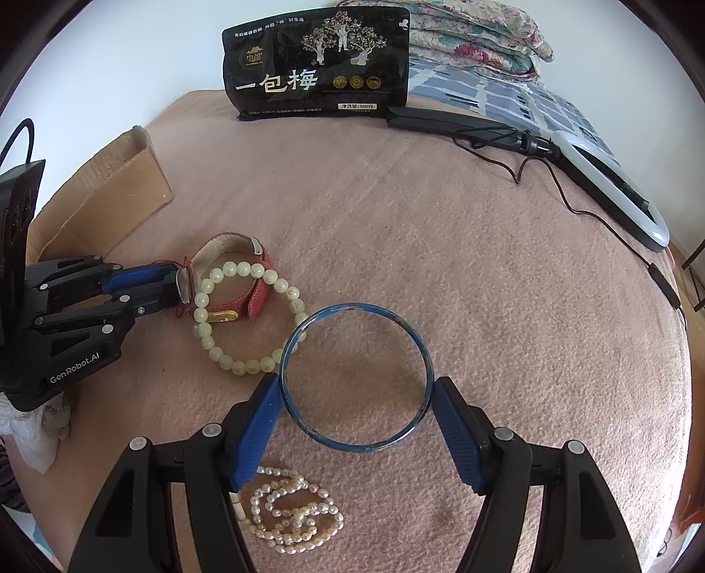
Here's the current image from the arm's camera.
Need the farther of the surface at <332, 140> and the surface at <562, 365> from the camera.
the surface at <332, 140>
Need the farther of the surface at <138, 288> and the surface at <562, 293> from the camera.
the surface at <562, 293>
Need the farther of the surface at <429, 263> and the surface at <523, 123> from the camera.
the surface at <523, 123>
i need the depth for the surface at <131, 399>
A rough figure will do.
116 millimetres
What's the 3D distance the surface at <138, 288> to the surface at <332, 140>? A rough figure will do.
223 millimetres
